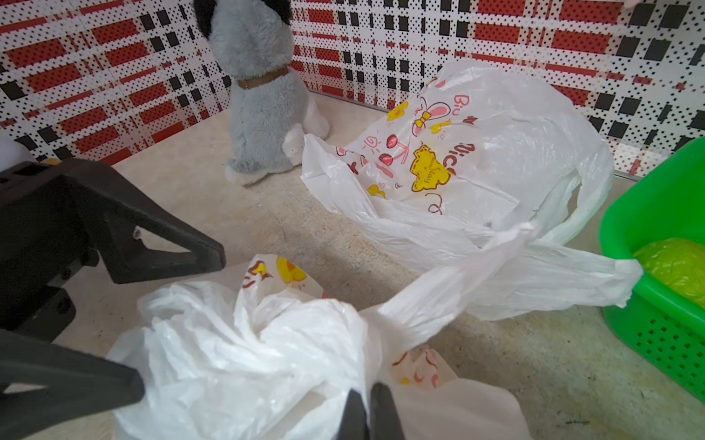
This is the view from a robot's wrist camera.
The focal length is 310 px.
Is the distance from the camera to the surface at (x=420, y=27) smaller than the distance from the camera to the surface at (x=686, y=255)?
no
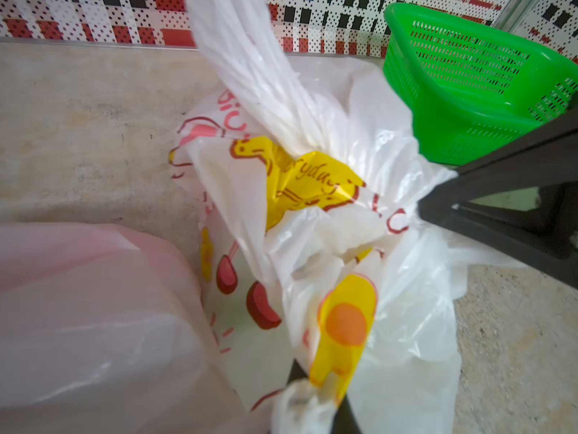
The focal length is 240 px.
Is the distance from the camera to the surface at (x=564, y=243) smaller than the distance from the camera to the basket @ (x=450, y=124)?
yes
